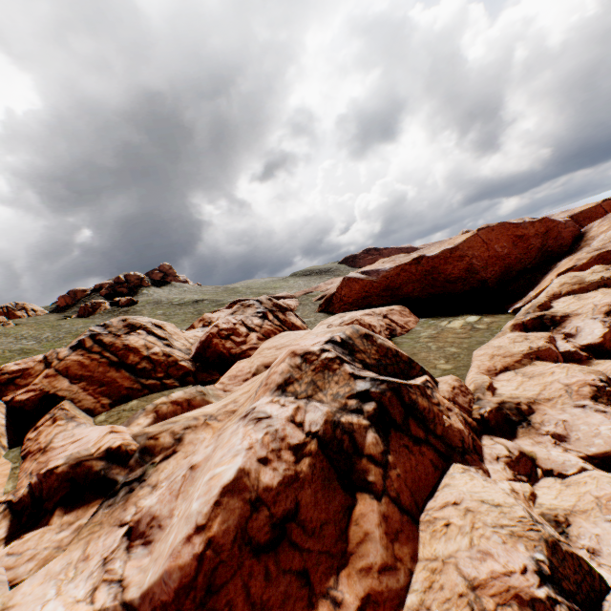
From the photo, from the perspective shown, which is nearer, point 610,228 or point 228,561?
point 228,561

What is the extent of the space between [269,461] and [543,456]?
1176 cm

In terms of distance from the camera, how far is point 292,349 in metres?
15.5

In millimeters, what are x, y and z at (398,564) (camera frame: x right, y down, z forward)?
(2533, 7053, 8312)

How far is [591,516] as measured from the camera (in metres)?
10.1

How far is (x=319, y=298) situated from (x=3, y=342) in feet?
172

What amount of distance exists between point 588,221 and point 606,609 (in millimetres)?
68450

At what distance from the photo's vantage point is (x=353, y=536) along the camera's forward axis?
345 inches

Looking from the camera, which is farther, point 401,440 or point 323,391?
point 323,391

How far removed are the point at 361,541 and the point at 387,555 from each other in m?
0.73

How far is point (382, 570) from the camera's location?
809cm

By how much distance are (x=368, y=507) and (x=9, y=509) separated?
57.1 feet

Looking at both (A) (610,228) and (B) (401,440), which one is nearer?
(B) (401,440)

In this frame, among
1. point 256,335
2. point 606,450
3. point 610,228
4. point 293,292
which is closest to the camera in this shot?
point 606,450

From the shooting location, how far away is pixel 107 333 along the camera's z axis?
30.1m

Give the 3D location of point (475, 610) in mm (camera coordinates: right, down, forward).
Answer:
(3863, 6915, 6926)

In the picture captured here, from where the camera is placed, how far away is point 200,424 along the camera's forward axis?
54.0ft

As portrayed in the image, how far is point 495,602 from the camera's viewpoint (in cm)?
679

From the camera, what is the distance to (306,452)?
1005cm

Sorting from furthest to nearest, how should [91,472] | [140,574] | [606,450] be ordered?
[91,472] > [606,450] > [140,574]

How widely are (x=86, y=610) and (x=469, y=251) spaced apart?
4695 centimetres

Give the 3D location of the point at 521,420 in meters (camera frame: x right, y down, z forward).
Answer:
(10.48, 5.57, 14.80)

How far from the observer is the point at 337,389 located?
41.8ft
